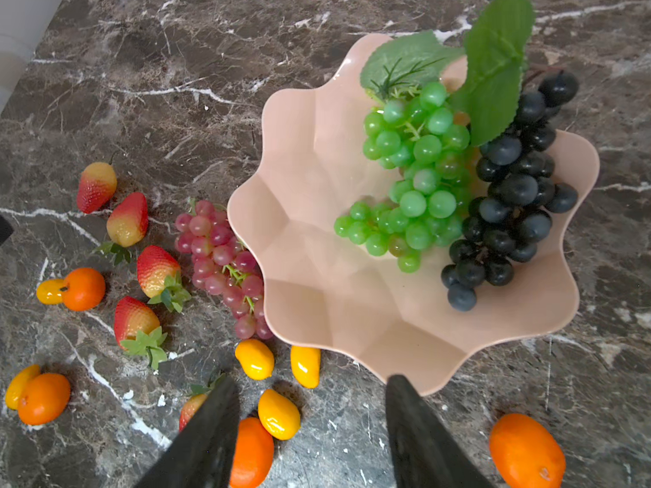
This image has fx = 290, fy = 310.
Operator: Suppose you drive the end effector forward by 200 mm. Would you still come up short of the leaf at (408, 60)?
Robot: No.
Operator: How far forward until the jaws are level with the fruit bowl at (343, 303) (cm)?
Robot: 12.3 cm.
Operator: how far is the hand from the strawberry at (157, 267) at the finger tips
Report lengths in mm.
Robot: 240 mm.
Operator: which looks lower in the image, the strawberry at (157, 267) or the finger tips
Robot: The finger tips.
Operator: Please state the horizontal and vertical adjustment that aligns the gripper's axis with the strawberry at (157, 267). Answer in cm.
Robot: Left by 14.9 cm and down by 7.1 cm.
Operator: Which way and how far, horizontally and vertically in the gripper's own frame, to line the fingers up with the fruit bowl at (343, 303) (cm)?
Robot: Right by 2.7 cm and down by 6.9 cm.
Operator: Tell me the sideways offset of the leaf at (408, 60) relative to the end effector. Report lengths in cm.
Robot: Right by 7.2 cm.
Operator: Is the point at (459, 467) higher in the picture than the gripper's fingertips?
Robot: No.
